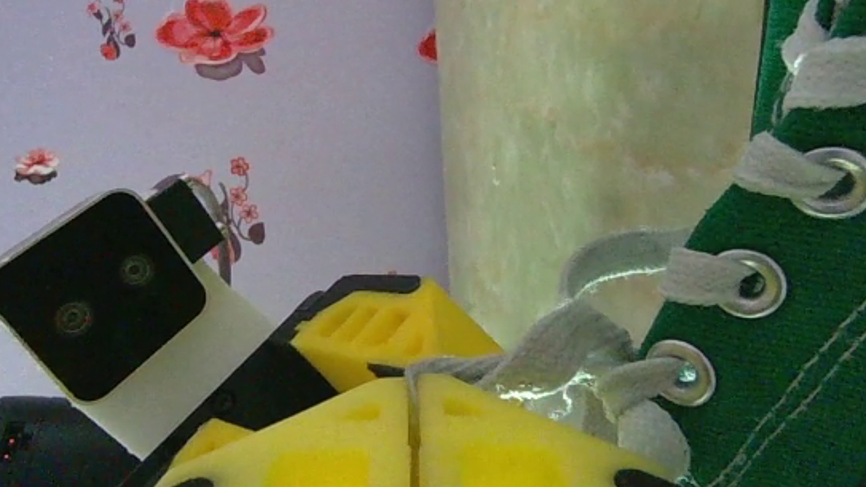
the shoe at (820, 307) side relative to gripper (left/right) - Right.
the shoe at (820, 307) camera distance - 0.080 m.
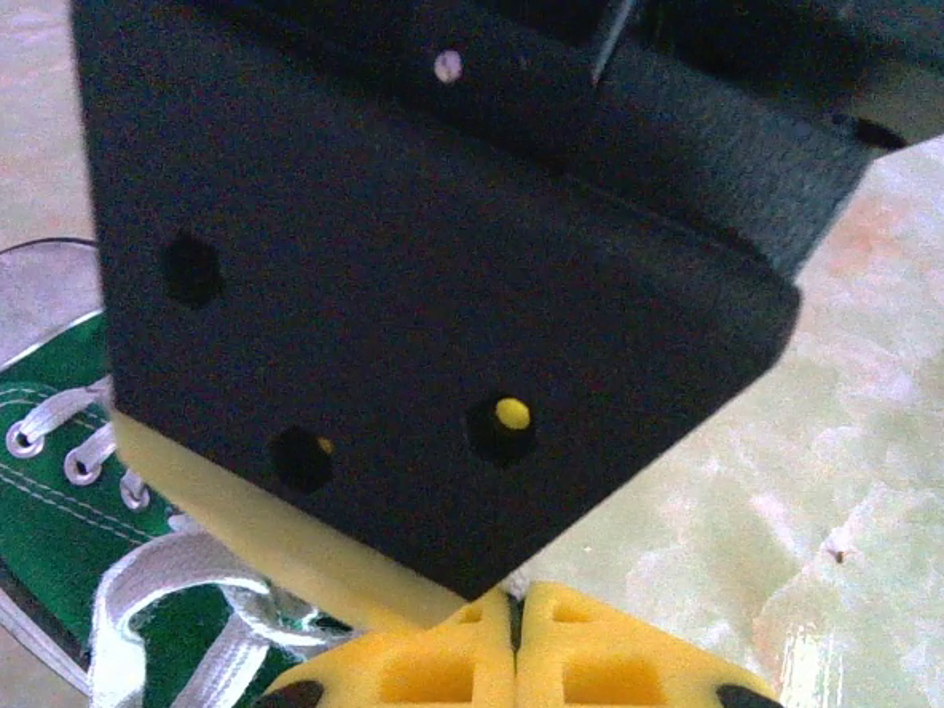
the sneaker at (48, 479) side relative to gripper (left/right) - Left.
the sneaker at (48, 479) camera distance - 0.153 m.
